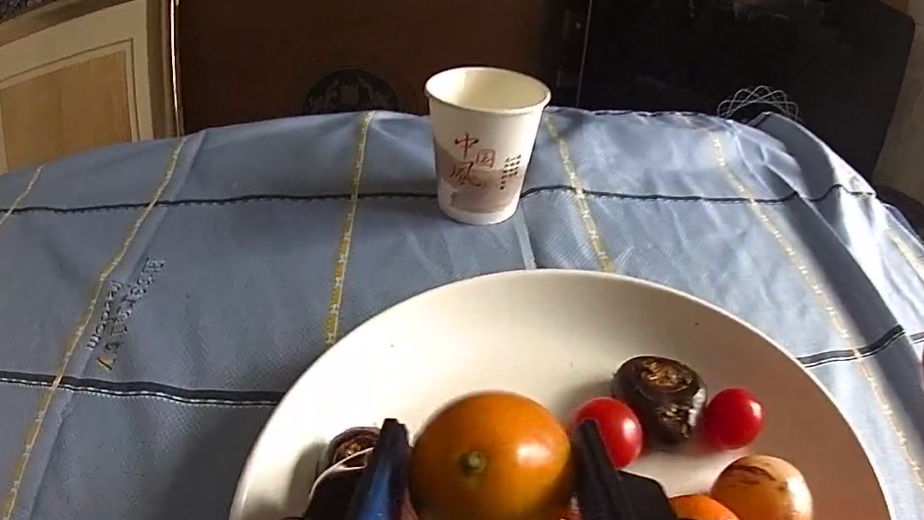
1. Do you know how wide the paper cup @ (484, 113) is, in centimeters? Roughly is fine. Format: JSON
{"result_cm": 6}
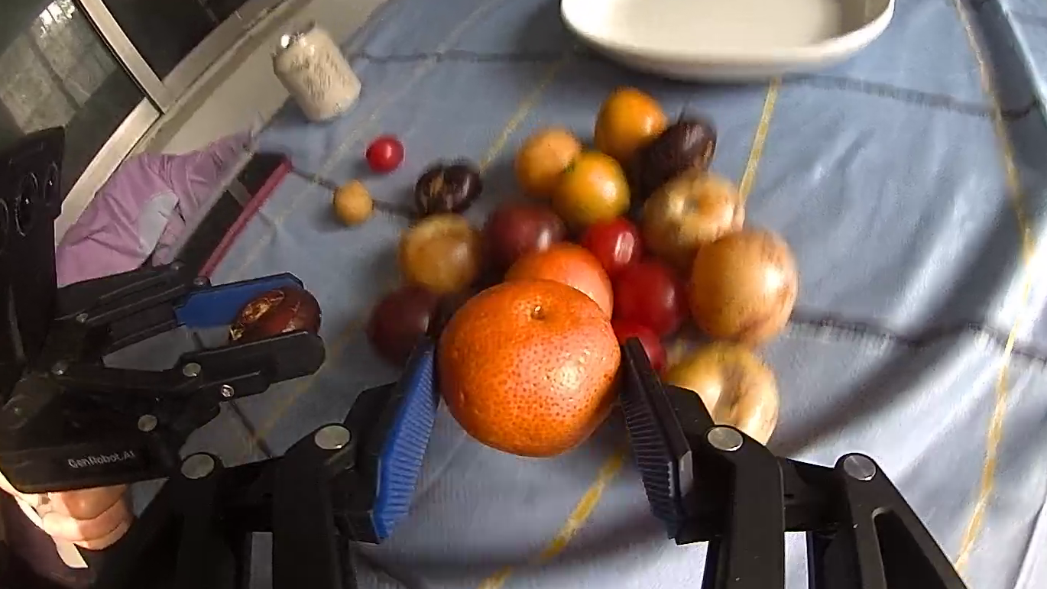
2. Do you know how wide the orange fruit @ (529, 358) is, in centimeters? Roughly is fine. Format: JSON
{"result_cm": 4}
